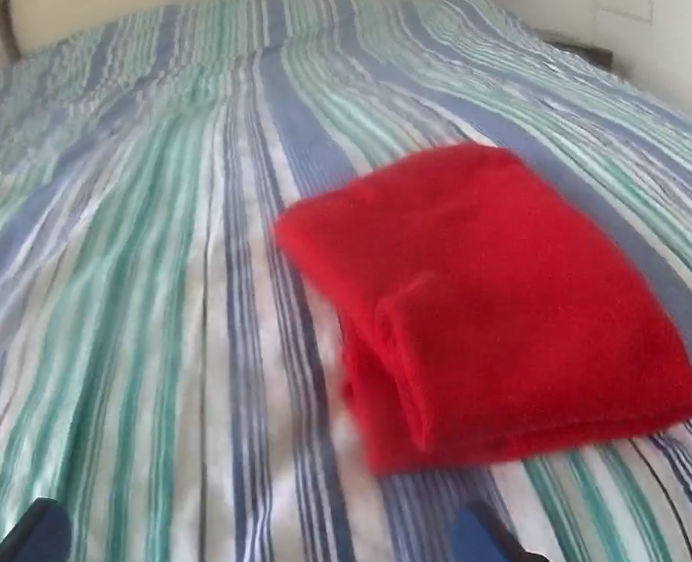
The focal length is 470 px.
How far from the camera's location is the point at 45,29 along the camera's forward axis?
48.75 inches

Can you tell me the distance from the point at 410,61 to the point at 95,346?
2.776ft

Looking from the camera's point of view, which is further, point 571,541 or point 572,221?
point 572,221

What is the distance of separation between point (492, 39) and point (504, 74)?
1.328 ft

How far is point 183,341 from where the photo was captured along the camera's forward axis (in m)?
0.241

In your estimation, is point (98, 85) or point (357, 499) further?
point (98, 85)

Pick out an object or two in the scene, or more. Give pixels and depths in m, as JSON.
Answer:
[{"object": "striped bedspread", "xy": [127, 353], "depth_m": 0.236}, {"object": "red garment", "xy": [485, 299], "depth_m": 0.210}]

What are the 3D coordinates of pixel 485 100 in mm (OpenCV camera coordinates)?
(187, -237, 562)

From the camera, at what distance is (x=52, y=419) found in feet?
0.647

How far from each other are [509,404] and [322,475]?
8.0 centimetres

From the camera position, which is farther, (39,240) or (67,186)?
(67,186)

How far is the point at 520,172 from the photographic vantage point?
30.7 centimetres

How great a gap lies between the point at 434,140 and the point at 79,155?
1.502ft

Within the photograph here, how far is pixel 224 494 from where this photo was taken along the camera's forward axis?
0.168 metres

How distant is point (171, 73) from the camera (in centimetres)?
99.1

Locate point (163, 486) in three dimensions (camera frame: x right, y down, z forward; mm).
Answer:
(-74, 84, 170)

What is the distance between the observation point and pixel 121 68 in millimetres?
1095

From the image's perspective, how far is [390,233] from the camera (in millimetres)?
258
